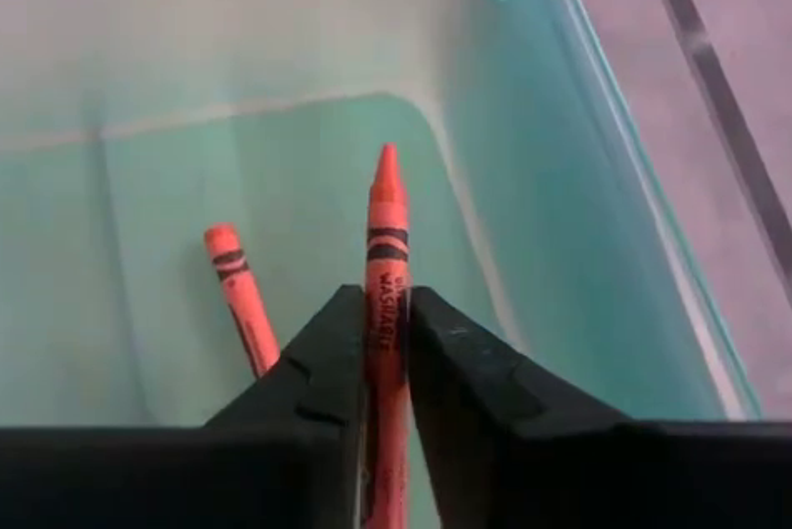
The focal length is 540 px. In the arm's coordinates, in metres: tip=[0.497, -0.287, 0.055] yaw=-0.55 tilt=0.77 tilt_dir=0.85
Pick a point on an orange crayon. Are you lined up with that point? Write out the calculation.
Orange crayon: pixel (384, 289)
Spot straight below the gripper: (354, 353)
Gap right in the image: about -0.005 m (measured in the arm's xy plane; from this camera angle, the point appears right of the landing spot)
Gap up in the image: about 0.002 m
Image right, in the arm's axes = (cos(yaw), sin(yaw)) = (cos(-0.55), sin(-0.55)) = (0.853, -0.523)
Image up, in the arm's axes = (-sin(yaw), cos(yaw)) = (0.523, 0.853)
Move = gap right * image right + gap up * image up = -0.005 * (0.853, -0.523) + 0.002 * (0.523, 0.853) = (-0.003, 0.004) m
Target = tip + move = (0.497, -0.287) + (-0.003, 0.004) = (0.494, -0.283) m
Length of the move = sqrt((-0.003)^2 + 0.004^2) = 0.005 m
Lined up (within 0.02 m)? 0.005 < 0.02, so yes
